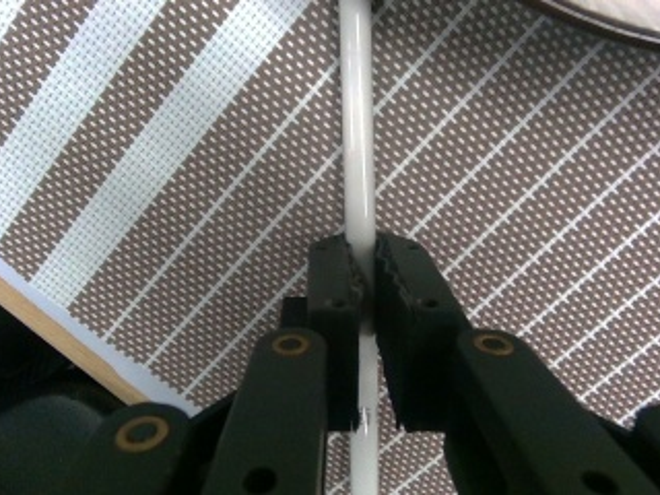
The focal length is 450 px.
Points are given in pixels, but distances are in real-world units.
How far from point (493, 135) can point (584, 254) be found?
3.6 centimetres

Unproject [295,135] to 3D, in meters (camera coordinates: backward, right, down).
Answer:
(-0.099, -0.008, -0.025)

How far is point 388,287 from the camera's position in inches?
3.24

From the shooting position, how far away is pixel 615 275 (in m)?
0.107

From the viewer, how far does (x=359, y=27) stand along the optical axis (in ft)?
0.284

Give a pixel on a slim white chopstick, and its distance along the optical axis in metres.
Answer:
(357, 124), 0.093 metres

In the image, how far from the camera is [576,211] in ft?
0.336

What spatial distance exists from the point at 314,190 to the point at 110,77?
1.99 inches

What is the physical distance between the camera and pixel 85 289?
111mm

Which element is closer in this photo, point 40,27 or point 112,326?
point 40,27

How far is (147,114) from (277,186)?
1.28 inches

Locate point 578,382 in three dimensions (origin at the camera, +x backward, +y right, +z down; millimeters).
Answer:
(-115, 64, 35)

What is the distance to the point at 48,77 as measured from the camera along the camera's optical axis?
0.096m

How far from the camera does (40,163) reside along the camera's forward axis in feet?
0.334

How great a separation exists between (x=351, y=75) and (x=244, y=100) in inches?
0.95

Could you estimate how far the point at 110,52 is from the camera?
94mm
